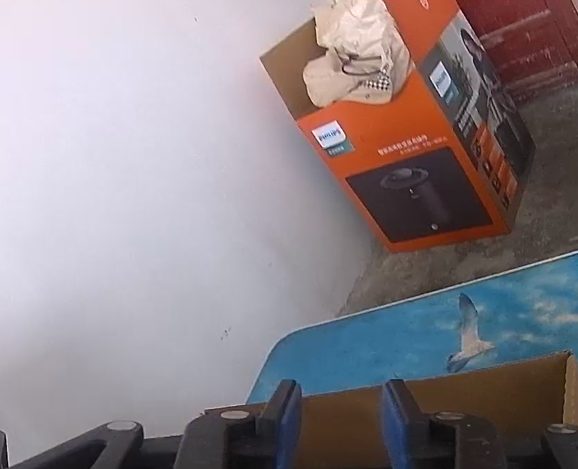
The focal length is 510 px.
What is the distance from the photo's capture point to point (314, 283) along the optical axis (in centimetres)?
150.2

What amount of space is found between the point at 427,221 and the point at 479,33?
2.854 feet

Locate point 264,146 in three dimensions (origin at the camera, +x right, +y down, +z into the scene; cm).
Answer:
(-7.2, -25.7, 149.8)

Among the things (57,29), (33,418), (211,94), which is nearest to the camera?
(33,418)

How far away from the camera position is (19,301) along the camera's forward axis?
92.8cm

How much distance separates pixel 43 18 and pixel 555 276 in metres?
1.209

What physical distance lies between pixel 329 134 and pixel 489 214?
0.495 meters

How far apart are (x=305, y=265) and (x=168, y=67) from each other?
0.680 metres

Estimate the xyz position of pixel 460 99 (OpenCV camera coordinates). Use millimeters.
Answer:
(446, -362, 1281)

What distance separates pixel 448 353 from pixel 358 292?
44.95 inches

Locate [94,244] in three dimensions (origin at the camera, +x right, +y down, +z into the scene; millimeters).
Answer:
(-425, 17, 1073)

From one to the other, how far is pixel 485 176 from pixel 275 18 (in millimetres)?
906

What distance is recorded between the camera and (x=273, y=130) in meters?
1.540

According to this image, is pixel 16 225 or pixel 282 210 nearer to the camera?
pixel 16 225

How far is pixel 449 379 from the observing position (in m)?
0.289

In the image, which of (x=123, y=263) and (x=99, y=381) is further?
(x=123, y=263)

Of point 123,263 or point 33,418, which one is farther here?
point 123,263

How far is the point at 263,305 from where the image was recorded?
1357 mm

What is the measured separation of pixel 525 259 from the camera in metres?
1.219

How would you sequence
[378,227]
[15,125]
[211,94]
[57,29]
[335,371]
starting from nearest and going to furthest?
[335,371] < [15,125] < [57,29] < [211,94] < [378,227]

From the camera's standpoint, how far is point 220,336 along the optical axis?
1238 mm

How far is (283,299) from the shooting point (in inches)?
55.39

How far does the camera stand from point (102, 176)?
112.2cm
